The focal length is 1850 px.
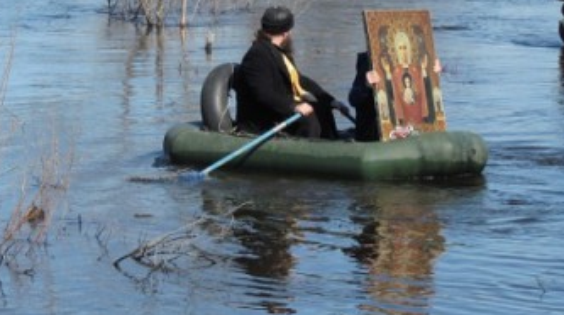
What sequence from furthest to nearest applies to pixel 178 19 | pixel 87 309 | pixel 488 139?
1. pixel 178 19
2. pixel 488 139
3. pixel 87 309

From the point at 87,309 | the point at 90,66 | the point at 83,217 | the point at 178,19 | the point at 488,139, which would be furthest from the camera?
the point at 178,19

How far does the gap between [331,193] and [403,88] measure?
115 centimetres

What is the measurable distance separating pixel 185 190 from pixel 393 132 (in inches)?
64.5

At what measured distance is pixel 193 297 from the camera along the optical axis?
1050 cm

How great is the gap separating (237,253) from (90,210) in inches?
67.5

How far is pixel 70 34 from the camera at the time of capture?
2530cm

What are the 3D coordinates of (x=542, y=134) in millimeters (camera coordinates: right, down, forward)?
(2367, -207, 16761)

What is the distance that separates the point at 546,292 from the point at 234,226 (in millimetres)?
2721

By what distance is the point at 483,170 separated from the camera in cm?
1458

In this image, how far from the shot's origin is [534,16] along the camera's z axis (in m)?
28.0

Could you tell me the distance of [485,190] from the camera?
13906mm

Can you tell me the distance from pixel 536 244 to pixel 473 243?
41cm

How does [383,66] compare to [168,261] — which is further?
[383,66]

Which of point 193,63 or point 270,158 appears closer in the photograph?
point 270,158

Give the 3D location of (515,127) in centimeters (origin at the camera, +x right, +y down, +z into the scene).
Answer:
(218, -28, 1720)

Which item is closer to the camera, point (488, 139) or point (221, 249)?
point (221, 249)

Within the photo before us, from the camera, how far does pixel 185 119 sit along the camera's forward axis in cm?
1753

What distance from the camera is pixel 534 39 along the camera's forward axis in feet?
81.9

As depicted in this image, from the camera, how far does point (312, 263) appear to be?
11458 millimetres

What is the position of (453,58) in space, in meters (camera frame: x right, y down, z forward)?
(2.12, -1.23, 22.85)

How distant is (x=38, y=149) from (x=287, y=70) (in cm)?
262

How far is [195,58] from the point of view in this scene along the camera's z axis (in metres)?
22.3
